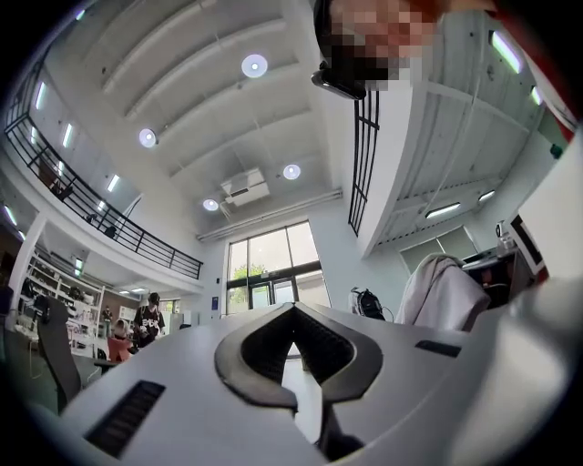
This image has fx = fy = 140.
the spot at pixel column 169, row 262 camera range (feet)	13.0
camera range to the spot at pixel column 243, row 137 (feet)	12.5
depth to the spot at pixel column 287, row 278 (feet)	14.8
